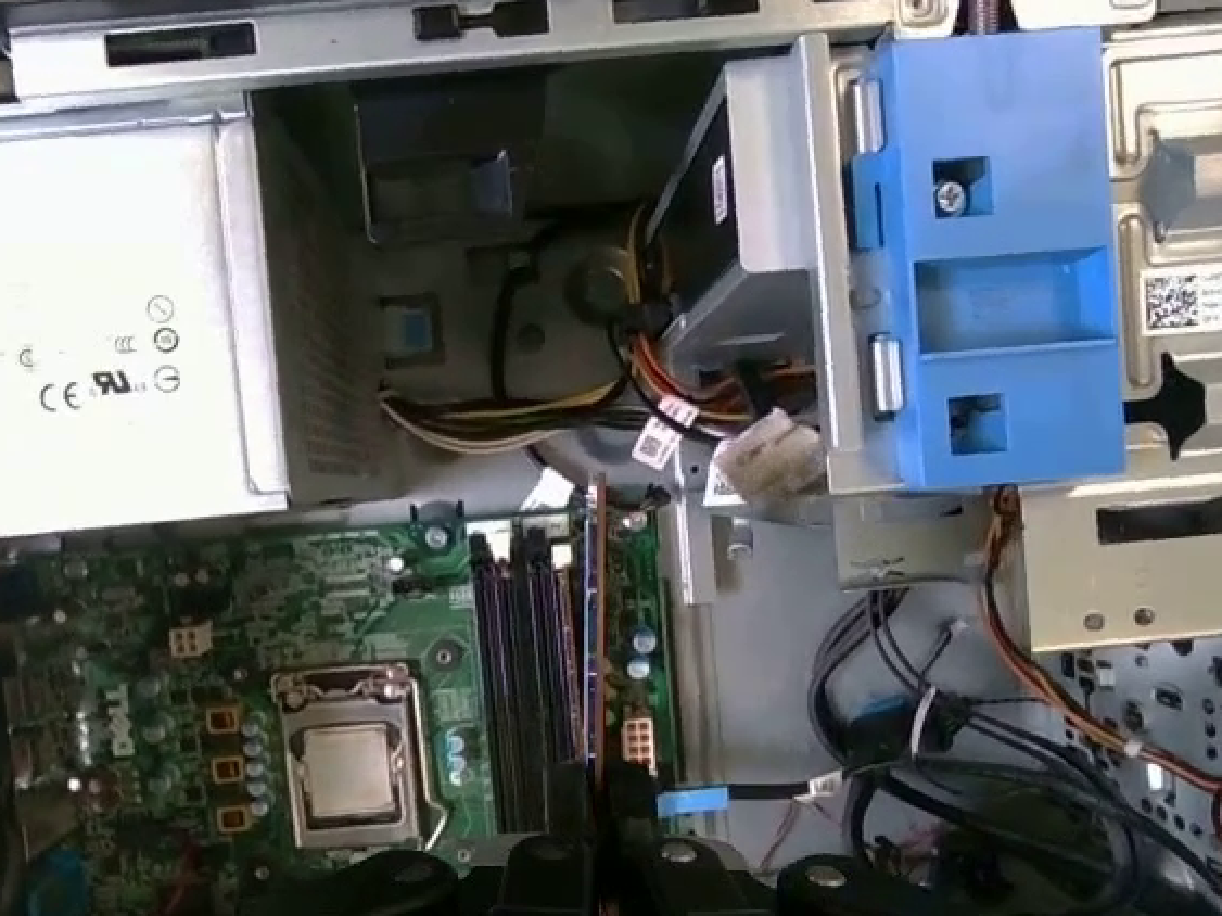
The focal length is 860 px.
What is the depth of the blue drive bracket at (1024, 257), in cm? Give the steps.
Actual span ≈ 4.4 cm
Edge pixels: (866, 269), (1115, 251)
Span in pixels = √((1115 − 866)² + (269 − 251)²) = 250 px
Distance from the camera = focal length × actual span / span in pixels = 860 × 4.4 / 250 = 15.1 cm
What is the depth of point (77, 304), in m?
0.17
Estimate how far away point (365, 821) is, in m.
0.31
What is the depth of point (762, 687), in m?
0.33
